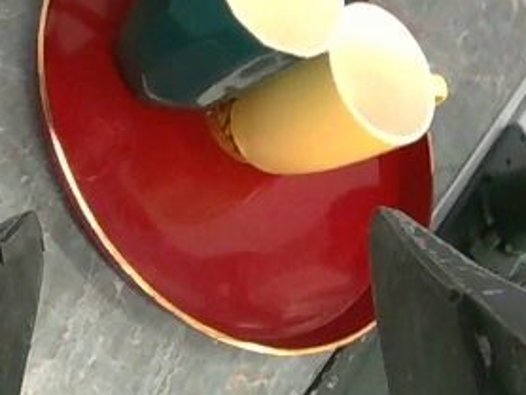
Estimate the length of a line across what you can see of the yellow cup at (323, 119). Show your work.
Physical span ≈ 11.8 cm
Edge pixels: (261, 169), (419, 43)
Span in pixels = √((419 − 261)² + (169 − 43)²) = 202 px
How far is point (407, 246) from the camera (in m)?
0.12
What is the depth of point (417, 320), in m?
0.11
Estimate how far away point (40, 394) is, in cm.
34.4
